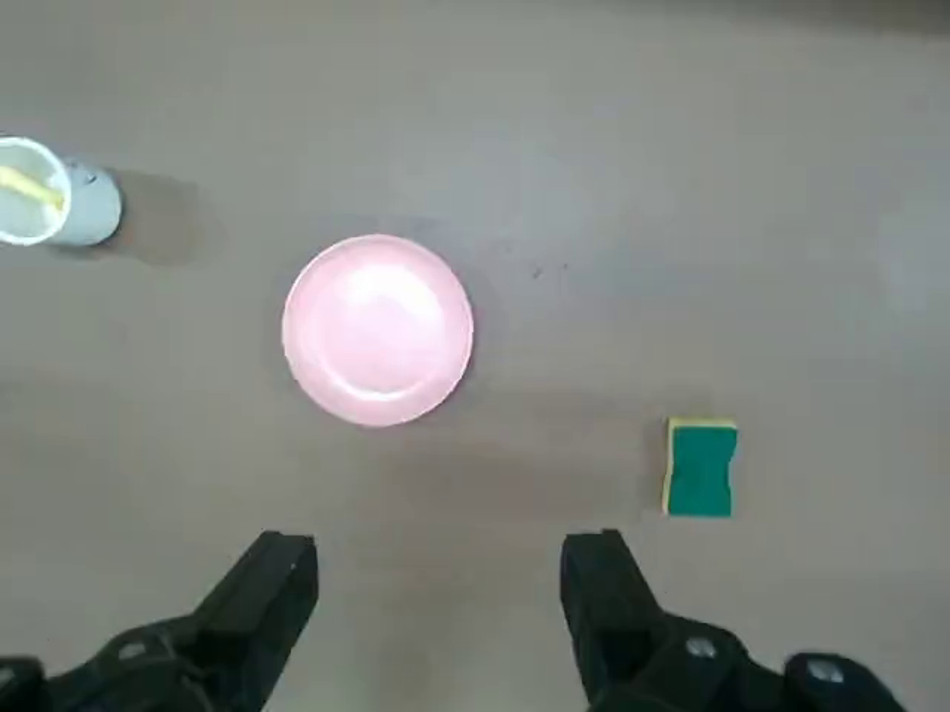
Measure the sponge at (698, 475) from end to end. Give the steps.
Physical span ≈ 10.3 cm
Opposite edges: (696, 515), (703, 421)
Span in the image = √((703 - 696)² + (515 - 421)²) = 94 px
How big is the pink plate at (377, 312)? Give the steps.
Physical span ≈ 19.9 cm
Opposite edges: (298, 277), (456, 382)
Span in the image = √((456 - 298)² + (382 - 277)²) = 190 px
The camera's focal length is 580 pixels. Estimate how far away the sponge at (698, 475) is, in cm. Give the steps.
Depth = focal length × physical span / span in the image = 580 × 10.3 / 94 = 63.6 cm
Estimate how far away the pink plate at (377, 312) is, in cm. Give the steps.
Depth = focal length × physical span / span in the image = 580 × 19.9 / 190 = 60.7 cm
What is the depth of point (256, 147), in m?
0.60
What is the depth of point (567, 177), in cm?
60.1
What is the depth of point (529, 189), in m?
0.60
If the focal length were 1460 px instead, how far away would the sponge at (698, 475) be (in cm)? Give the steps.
Depth = focal length × physical span / span in the image = 1460 × 10.3 / 94 = 160.0 cm
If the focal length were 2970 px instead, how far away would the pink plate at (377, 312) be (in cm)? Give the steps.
Depth = focal length × physical span / span in the image = 2970 × 19.9 / 190 = 311.1 cm
